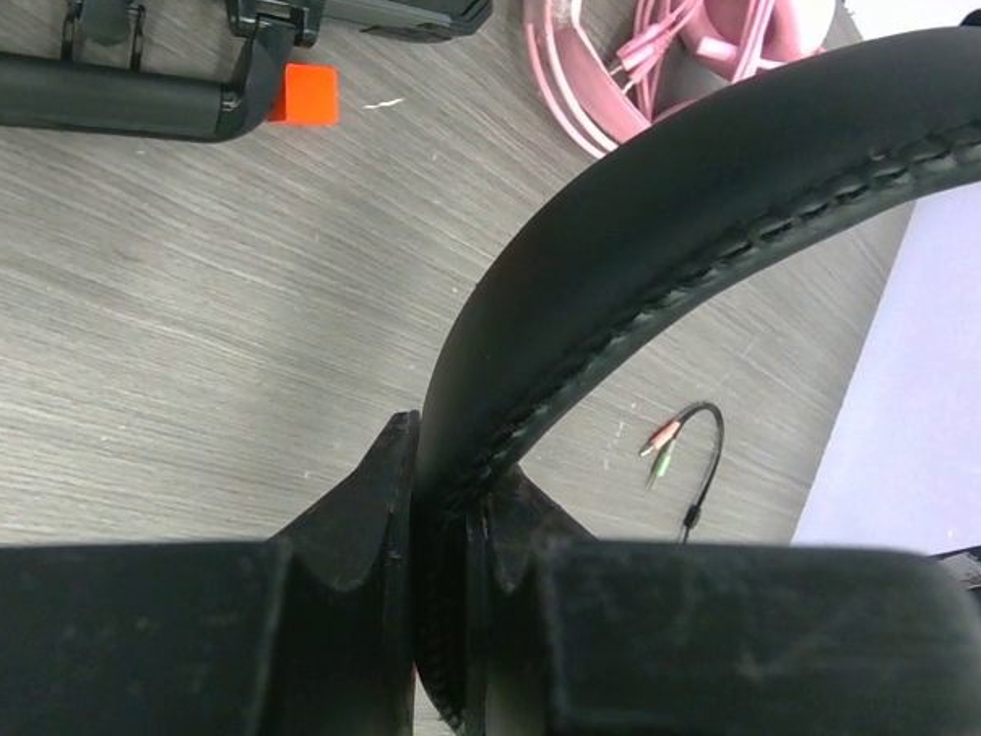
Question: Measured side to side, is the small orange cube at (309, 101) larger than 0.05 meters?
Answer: No

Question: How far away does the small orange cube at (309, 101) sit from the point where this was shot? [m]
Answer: 0.318 meters

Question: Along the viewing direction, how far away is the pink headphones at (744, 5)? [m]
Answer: 0.412 meters

